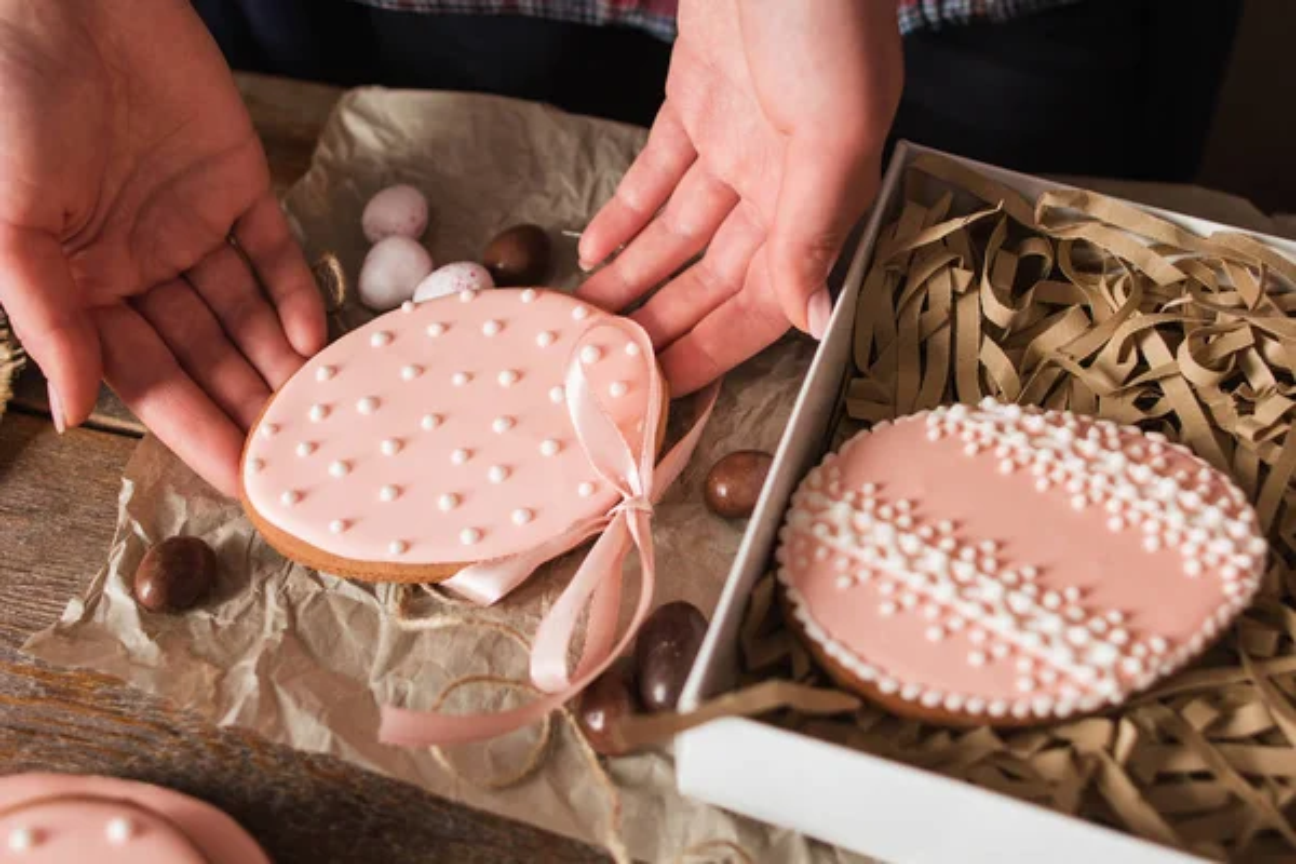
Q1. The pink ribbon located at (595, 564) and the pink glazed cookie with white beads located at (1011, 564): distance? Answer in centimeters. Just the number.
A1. 10.2

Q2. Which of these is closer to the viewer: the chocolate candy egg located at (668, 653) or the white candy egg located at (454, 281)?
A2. chocolate candy egg

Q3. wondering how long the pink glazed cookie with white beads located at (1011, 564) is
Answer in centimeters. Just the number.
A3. 11.3

